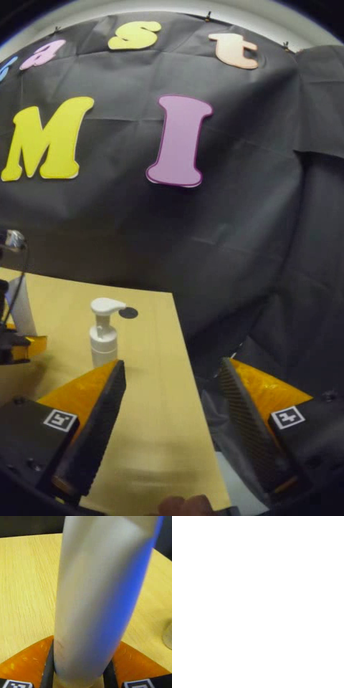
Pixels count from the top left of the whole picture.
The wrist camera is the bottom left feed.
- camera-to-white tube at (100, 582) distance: 6 cm.
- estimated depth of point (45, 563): 30 cm.
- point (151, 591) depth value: 28 cm.
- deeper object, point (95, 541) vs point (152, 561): Point (152, 561).
